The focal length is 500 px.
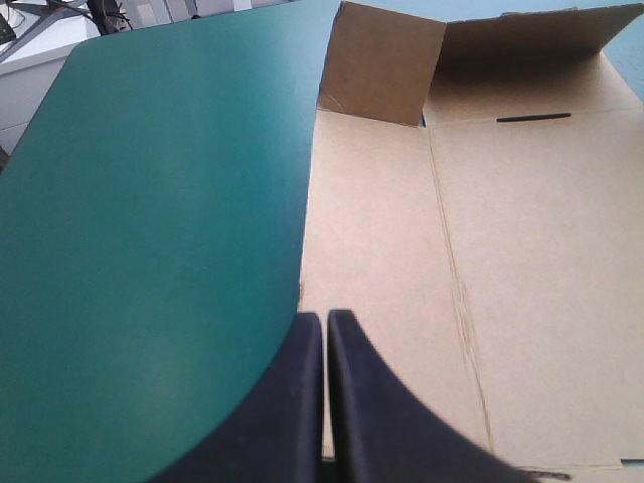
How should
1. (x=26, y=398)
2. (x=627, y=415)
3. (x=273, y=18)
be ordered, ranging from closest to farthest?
(x=627, y=415) < (x=26, y=398) < (x=273, y=18)

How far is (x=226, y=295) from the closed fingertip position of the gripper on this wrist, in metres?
0.222

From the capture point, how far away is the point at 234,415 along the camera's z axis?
0.075 metres

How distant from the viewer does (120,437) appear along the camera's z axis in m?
0.272

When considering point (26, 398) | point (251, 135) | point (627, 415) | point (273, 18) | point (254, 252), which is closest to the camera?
point (627, 415)

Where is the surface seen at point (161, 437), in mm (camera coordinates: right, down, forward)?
(-84, 118, 268)

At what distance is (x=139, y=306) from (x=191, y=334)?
49 mm

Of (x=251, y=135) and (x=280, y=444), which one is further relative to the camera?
(x=251, y=135)

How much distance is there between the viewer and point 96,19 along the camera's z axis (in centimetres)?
203.9

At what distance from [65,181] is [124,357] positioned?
21.8 centimetres

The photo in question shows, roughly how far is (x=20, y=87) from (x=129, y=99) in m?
0.866

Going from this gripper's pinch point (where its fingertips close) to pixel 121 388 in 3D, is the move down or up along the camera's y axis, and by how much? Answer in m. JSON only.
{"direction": "down", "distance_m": 0.069}

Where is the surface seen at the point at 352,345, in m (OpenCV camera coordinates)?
(0.007, 0.026, 0.099)

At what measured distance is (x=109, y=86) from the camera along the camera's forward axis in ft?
1.913

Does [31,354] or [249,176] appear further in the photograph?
[249,176]

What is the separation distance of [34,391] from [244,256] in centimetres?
15.0

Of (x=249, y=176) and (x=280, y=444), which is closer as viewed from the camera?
(x=280, y=444)

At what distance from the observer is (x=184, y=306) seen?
1.084ft

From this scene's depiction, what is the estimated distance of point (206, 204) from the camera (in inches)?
15.85

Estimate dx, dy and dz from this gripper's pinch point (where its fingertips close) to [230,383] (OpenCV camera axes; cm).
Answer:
(-5.1, 6.4, 16.5)

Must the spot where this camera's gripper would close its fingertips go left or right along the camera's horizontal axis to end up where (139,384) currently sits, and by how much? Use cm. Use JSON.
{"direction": "left", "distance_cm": 10.6}

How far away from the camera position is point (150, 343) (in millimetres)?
313

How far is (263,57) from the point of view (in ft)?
1.905

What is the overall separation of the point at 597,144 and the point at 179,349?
325 millimetres

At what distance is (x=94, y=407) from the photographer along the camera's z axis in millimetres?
287

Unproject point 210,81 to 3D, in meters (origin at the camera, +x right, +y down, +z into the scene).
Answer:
(-0.119, -0.151, 0.555)

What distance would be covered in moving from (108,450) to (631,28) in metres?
0.584
